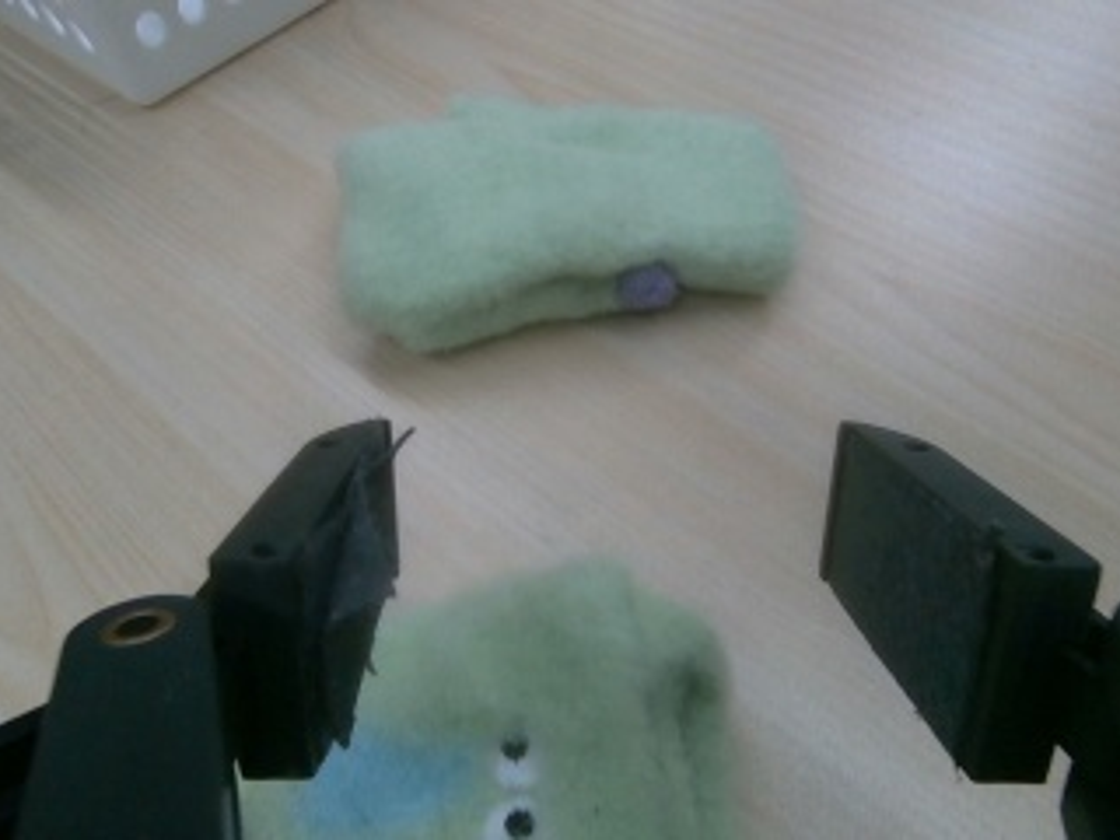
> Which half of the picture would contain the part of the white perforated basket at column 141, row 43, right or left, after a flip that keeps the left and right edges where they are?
left
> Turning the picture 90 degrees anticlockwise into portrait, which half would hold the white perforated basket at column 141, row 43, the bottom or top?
bottom
